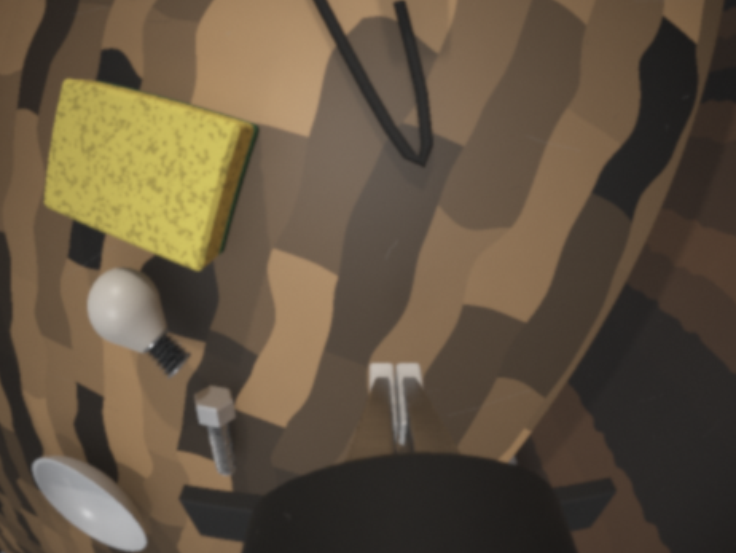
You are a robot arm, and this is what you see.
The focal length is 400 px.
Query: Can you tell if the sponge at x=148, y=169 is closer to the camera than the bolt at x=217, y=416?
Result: Yes.
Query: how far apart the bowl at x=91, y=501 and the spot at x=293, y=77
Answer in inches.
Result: Somewhere around 13.9 in.
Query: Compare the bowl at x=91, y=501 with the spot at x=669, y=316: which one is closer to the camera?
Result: It's the bowl at x=91, y=501.
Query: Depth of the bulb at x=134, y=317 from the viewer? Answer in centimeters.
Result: Depth: 14.3 cm.
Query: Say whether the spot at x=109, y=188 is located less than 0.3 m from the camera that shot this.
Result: Yes.
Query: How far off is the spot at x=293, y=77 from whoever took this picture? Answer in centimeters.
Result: Maybe 13.6 cm.
